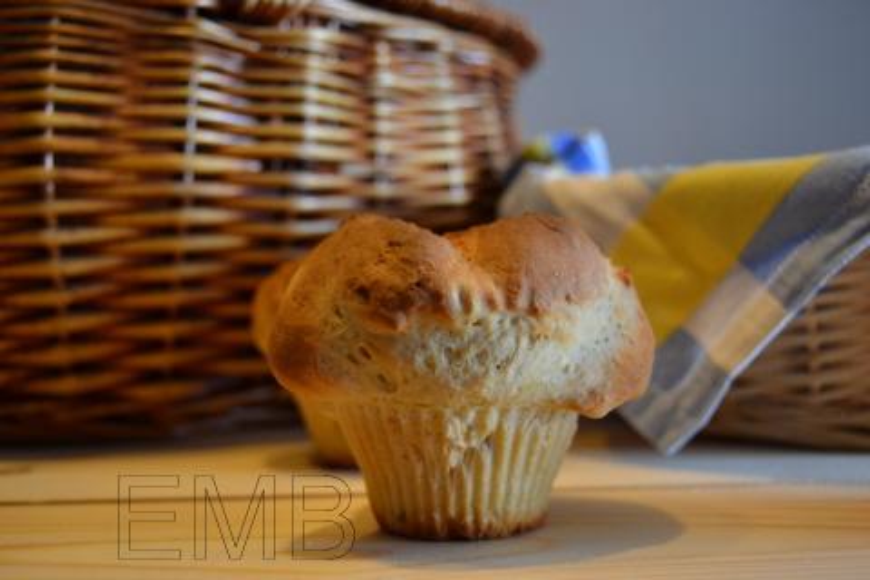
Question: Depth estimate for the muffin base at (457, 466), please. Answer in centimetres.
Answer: 37.1

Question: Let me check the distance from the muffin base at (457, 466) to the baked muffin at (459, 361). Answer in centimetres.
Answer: 3.2

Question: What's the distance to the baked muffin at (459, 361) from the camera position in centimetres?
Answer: 35.1

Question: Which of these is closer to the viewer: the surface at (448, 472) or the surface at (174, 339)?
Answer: surface at (448, 472)

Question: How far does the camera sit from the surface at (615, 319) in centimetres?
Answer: 37.3

